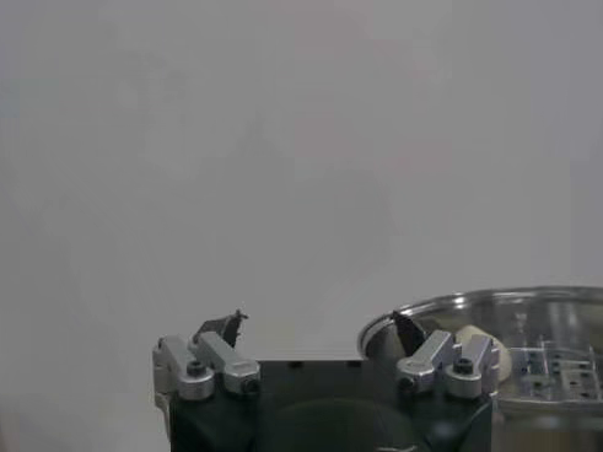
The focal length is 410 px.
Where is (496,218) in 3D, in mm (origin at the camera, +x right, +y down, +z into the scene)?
(327, -13, 678)

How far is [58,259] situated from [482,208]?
2.291 ft

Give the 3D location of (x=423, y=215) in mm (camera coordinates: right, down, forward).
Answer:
(201, -17, 670)

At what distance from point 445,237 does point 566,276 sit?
22.8 cm

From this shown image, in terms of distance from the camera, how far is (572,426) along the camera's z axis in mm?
252

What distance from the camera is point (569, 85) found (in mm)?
660

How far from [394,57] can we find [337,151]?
0.569ft

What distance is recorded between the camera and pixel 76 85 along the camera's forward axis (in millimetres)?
618

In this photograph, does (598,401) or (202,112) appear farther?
(202,112)

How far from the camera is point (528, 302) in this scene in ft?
1.503

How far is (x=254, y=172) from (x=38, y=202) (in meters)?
0.346

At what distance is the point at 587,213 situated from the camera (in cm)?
68.7

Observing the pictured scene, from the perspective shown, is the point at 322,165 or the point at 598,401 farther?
the point at 322,165

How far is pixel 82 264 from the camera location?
2.116 ft

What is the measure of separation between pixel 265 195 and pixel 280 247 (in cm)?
8.7

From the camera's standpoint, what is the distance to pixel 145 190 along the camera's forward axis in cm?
64.1

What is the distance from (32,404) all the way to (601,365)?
812 millimetres

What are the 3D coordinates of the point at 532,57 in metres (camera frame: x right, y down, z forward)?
(0.372, -0.272, 0.650)

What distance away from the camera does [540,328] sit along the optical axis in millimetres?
448

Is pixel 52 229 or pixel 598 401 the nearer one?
pixel 598 401

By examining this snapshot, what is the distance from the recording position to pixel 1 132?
0.617m
